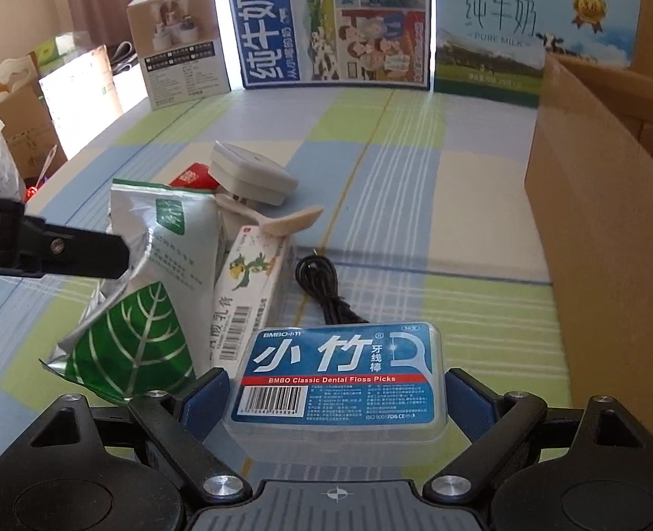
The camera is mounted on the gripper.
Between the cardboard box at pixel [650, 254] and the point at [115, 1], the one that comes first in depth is the cardboard box at pixel [650, 254].
